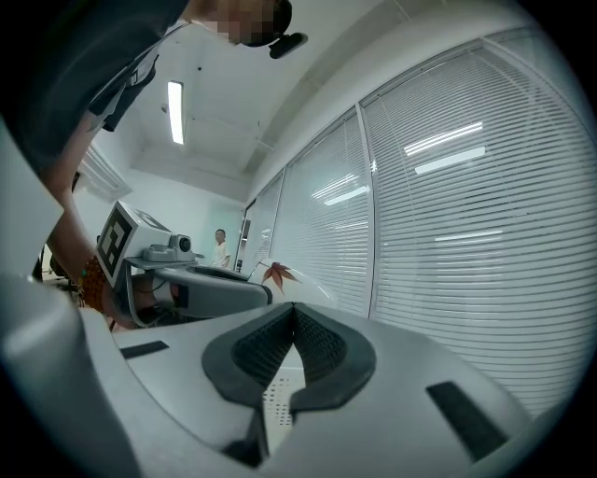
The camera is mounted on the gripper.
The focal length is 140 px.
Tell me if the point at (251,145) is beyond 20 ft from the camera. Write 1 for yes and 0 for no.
0
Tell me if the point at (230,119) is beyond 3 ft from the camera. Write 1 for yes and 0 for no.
1
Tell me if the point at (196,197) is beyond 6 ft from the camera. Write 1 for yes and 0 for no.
1
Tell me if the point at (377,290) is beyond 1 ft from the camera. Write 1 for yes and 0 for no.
1
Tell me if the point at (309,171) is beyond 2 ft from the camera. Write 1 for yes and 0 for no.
1
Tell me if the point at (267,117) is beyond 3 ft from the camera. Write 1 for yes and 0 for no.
1
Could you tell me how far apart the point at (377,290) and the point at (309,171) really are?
approx 3.6 ft
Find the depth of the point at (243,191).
About 11.3 ft from the camera.
